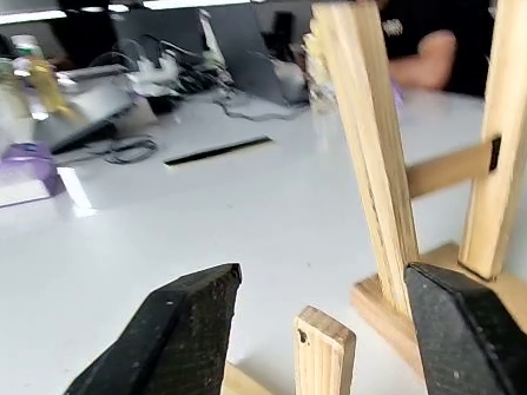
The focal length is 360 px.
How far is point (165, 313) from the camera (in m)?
0.067
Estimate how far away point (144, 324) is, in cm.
6.5
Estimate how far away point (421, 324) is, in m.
0.088
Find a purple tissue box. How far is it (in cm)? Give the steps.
Pixel: (26, 176)
Opposite edges: (5, 151), (16, 204)
Span in the image = √((16 - 5)² + (204 - 151)²) = 54 px
True span ≈ 8.3 cm
Depth = focal length × true span / span in the image = 360 × 8.3 / 54 = 55.3 cm
